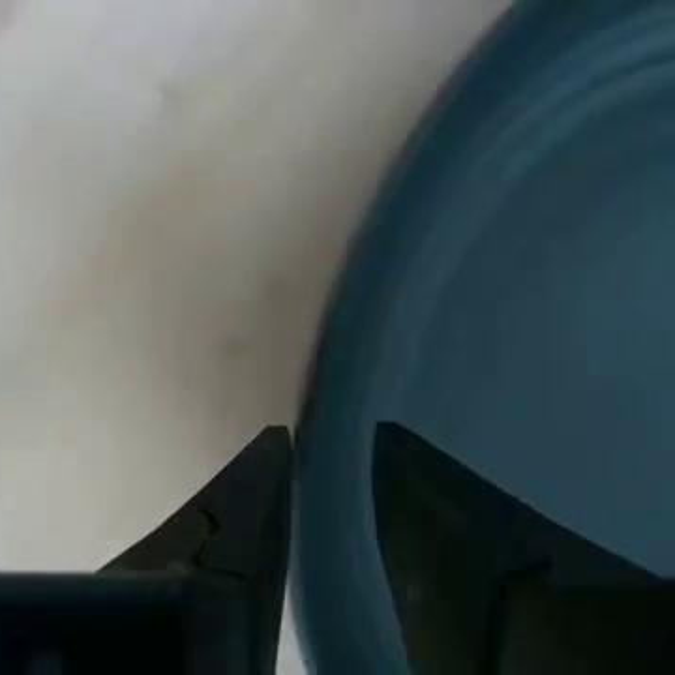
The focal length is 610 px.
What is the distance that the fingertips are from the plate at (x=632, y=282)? around 97 millimeters
